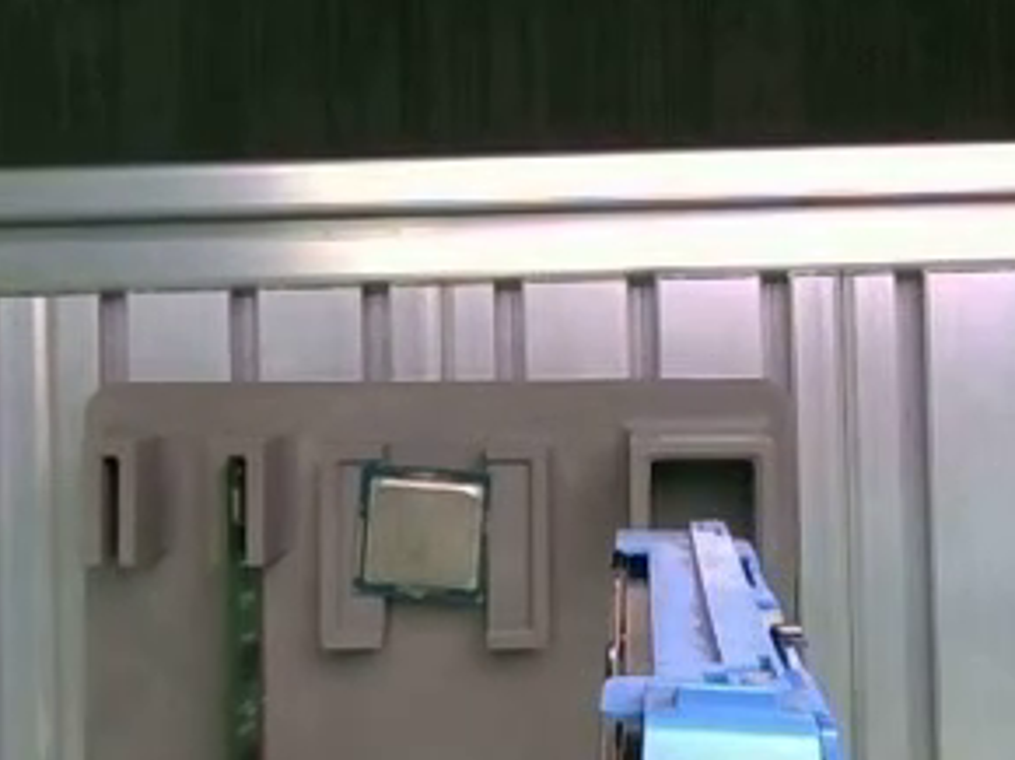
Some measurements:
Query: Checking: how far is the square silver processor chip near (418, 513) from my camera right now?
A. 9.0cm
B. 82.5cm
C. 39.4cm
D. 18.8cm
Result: C
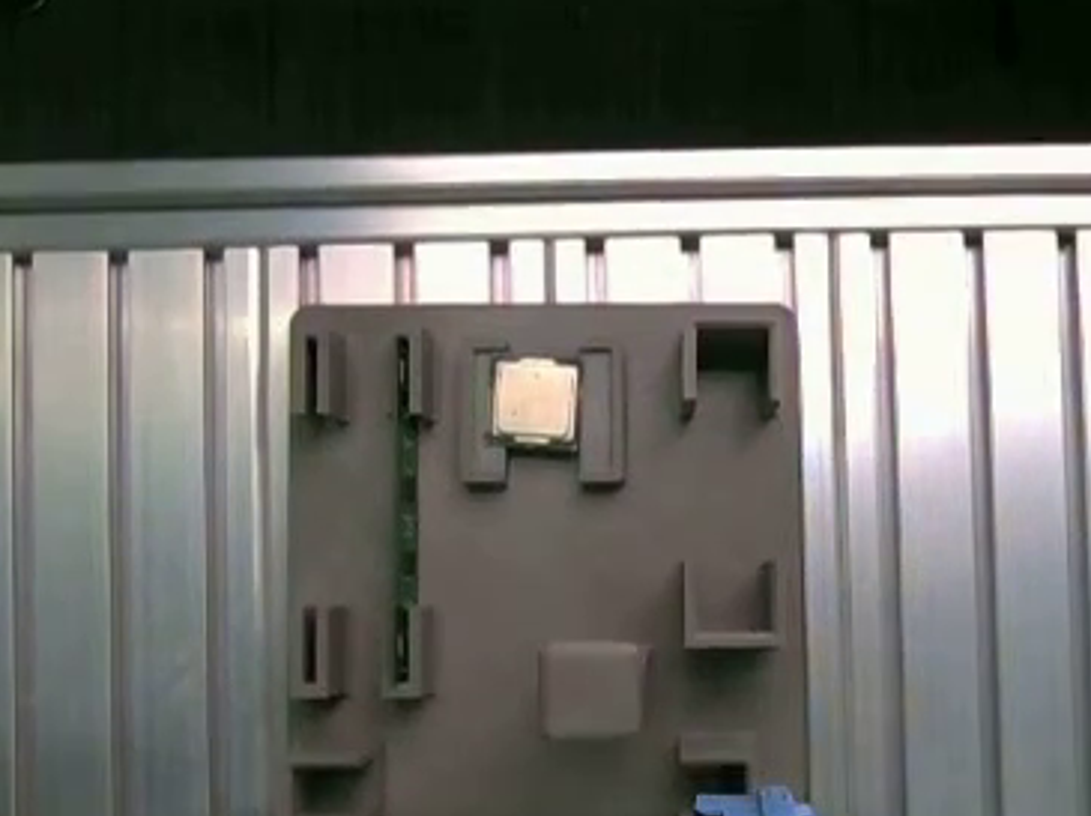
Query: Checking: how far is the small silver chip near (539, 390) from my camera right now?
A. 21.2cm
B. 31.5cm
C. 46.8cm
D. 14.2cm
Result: C
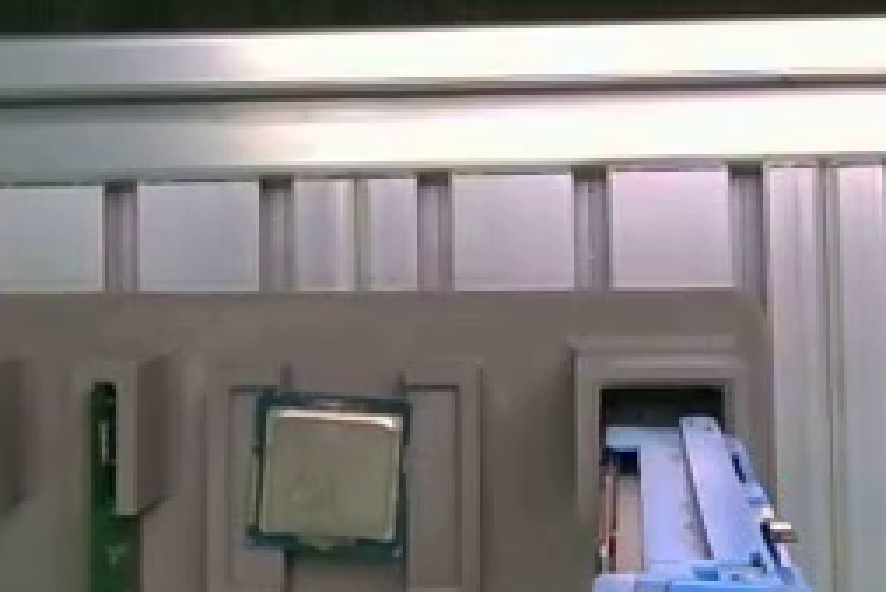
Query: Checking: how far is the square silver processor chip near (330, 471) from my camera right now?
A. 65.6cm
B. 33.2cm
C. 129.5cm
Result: B
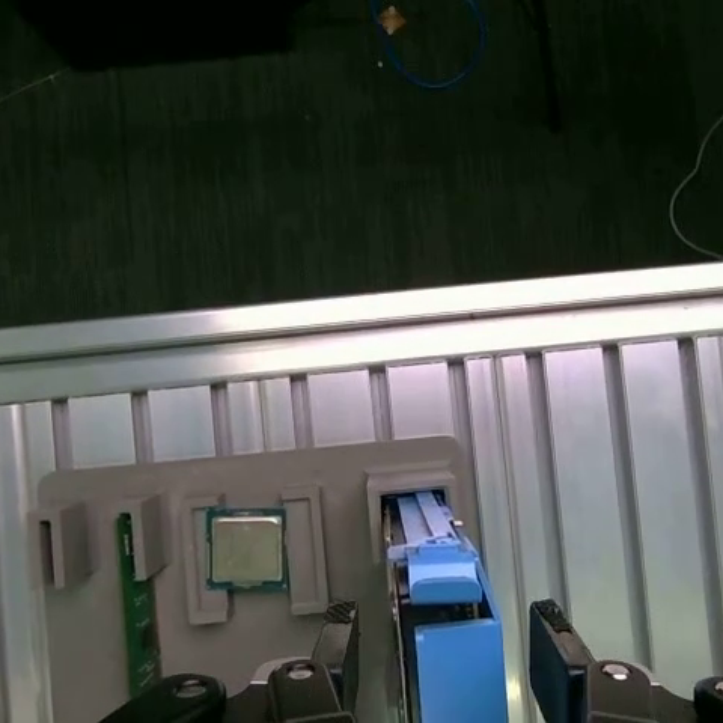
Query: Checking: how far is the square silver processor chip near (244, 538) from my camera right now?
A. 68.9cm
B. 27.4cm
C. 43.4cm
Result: B
